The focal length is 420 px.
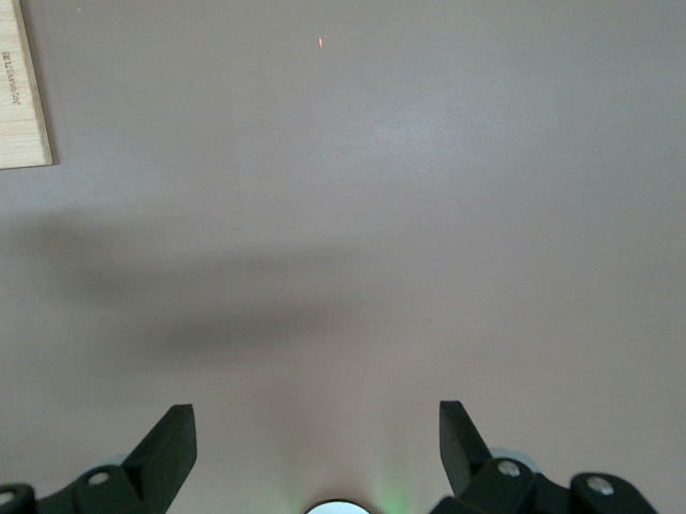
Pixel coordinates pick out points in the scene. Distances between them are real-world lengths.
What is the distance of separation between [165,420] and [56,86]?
657 millimetres

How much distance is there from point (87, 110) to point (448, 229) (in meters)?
0.56

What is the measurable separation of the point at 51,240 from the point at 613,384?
0.92 metres

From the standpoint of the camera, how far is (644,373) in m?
0.66

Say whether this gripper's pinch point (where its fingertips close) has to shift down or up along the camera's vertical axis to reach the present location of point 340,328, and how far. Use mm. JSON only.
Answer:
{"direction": "down", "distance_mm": 50}

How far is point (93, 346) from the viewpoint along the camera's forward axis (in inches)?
26.24

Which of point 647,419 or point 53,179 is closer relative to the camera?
point 53,179

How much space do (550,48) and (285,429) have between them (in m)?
0.70

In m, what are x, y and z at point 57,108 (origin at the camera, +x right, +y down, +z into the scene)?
(-0.422, -0.220, 0.600)

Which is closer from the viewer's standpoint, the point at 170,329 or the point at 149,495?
the point at 149,495

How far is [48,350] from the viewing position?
66.8 centimetres

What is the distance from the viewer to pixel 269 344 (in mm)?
661

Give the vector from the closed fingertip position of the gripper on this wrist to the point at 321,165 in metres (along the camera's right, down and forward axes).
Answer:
(-0.025, -0.197, 0.445)

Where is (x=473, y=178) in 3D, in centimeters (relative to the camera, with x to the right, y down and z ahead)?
(18.7, -11.8, 60.8)

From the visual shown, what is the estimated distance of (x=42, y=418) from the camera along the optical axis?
27.22 inches

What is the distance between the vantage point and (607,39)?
569 millimetres

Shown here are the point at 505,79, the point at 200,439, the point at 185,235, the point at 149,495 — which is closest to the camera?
the point at 149,495

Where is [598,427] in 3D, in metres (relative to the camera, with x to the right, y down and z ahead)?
(0.416, 0.279, 0.675)

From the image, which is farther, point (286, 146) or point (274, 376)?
point (274, 376)

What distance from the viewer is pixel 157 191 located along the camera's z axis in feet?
2.04

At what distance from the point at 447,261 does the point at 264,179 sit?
0.30 m

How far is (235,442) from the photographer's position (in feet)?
2.27

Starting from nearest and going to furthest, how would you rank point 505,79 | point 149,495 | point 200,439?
point 149,495
point 505,79
point 200,439

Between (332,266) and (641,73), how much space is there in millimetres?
516

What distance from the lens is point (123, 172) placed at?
2.021 feet

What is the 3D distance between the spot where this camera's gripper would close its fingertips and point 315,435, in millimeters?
576

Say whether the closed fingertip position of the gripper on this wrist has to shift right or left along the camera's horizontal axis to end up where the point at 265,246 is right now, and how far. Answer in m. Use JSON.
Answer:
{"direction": "left", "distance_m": 0.112}
